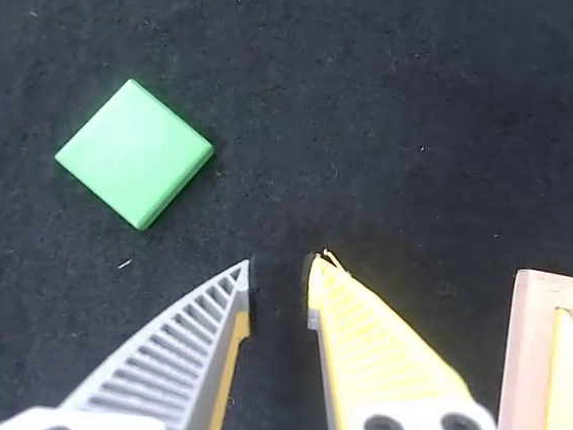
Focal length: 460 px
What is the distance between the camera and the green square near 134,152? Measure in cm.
13.9 cm
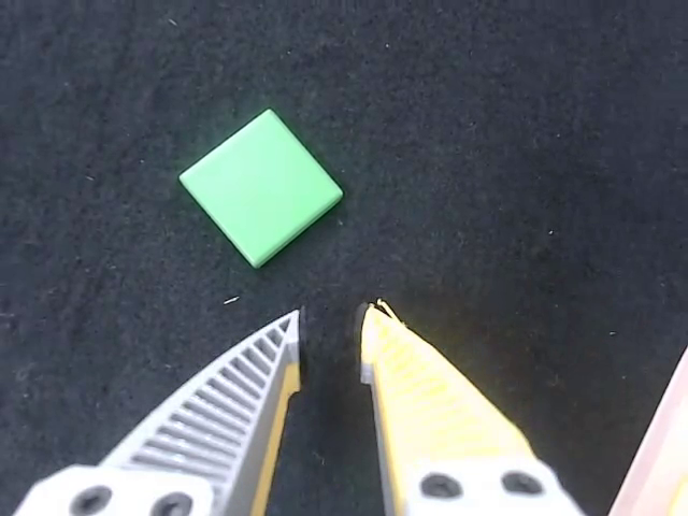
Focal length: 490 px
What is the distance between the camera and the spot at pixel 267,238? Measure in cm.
13.8 cm
